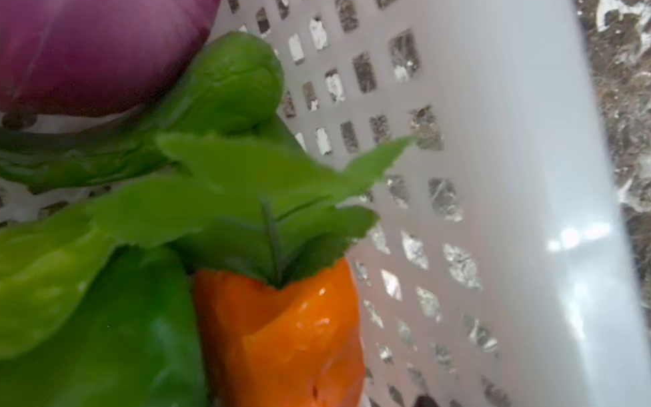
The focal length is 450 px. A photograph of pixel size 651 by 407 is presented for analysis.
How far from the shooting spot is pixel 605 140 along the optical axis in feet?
0.569

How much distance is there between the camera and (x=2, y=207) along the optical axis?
0.139m

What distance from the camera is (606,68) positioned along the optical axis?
16.9cm

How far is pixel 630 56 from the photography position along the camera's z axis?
0.170 meters

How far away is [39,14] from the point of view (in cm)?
7.7

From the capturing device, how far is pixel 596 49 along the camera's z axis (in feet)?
0.549

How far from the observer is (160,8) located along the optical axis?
0.282 feet
